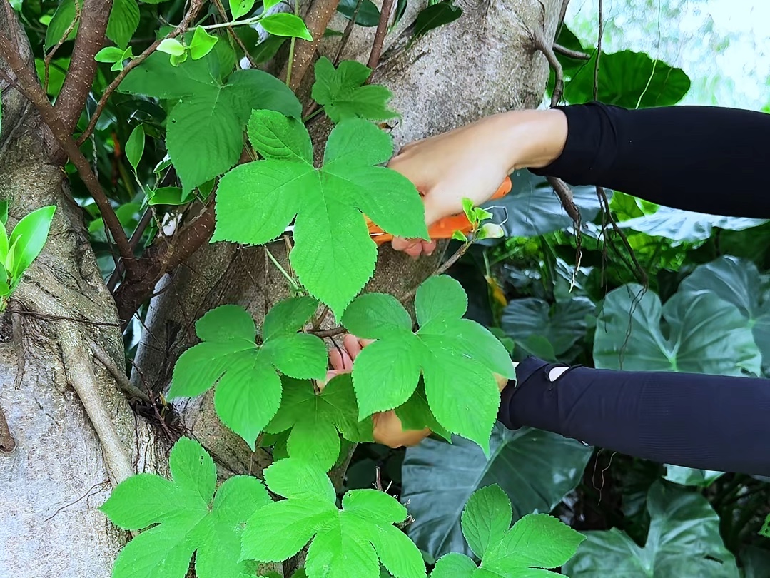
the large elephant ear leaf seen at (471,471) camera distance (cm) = 135.5
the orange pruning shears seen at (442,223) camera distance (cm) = 83.4
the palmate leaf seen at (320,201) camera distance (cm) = 65.8
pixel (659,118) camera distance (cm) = 93.1
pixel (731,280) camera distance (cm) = 157.1
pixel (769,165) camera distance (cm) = 94.0
